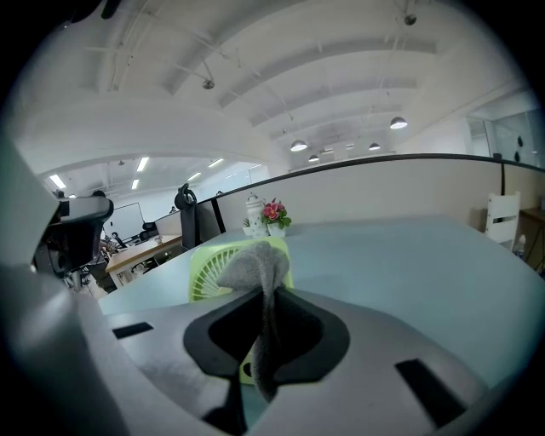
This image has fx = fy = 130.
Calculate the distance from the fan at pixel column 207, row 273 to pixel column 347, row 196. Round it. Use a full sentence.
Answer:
The distance from the fan at pixel column 207, row 273 to pixel column 347, row 196 is 0.6 m.
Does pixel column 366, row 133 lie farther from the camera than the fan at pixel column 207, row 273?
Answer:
Yes
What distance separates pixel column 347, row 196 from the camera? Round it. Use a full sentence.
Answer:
The depth of pixel column 347, row 196 is 0.5 m.
